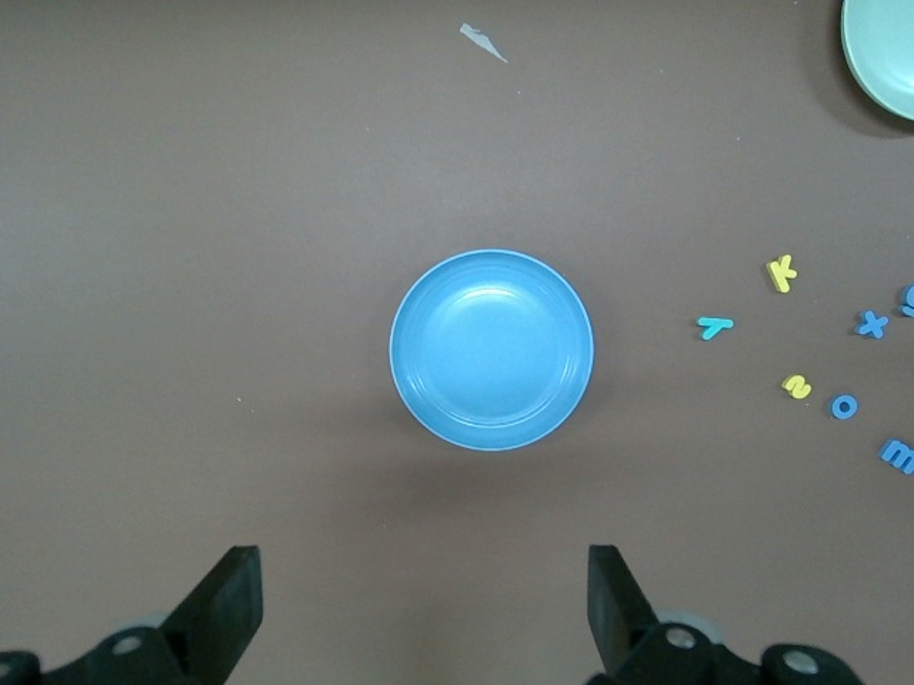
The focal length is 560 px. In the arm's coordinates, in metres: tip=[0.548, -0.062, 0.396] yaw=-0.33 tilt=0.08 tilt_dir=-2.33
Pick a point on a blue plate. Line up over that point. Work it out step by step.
Blue plate: at (490, 336)
Spot straight below the gripper: (463, 348)
Offset right in the picture ≈ 0.026 m
Offset up in the picture ≈ 0.012 m
Picture right, in the arm's axes = (cos(yaw), sin(yaw)) = (cos(-0.33), sin(-0.33)) = (0.946, -0.324)
Picture up, in the arm's axes = (-sin(yaw), cos(yaw)) = (0.324, 0.946)
Move = offset right * picture right + offset up * picture up = 0.026 * (0.946, -0.324) + 0.012 * (0.324, 0.946) = (0.028, 0.003) m
New position = tip + move = (0.548, -0.062) + (0.028, 0.003) = (0.576, -0.059) m
Length of the move = sqrt(0.028^2 + 0.003^2) = 0.028 m
Lined up before the move (within 0.02 m)? 0.028 >= 0.02, so no
